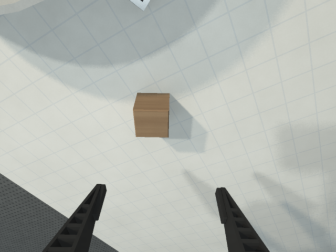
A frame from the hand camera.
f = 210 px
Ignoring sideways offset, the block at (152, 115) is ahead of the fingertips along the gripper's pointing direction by 0.04 m.
